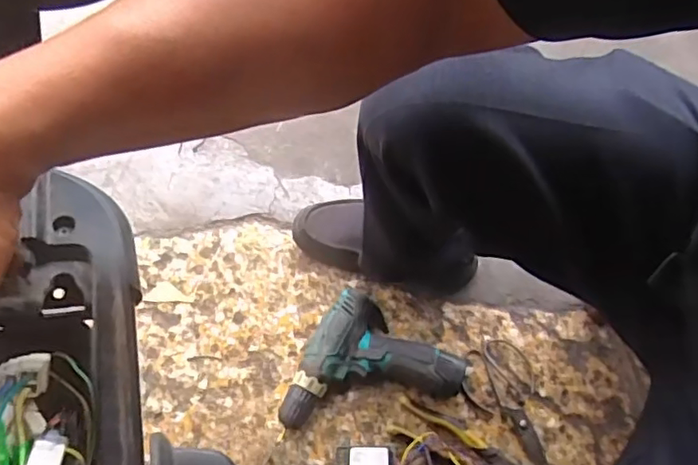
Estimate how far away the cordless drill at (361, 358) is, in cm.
75.5
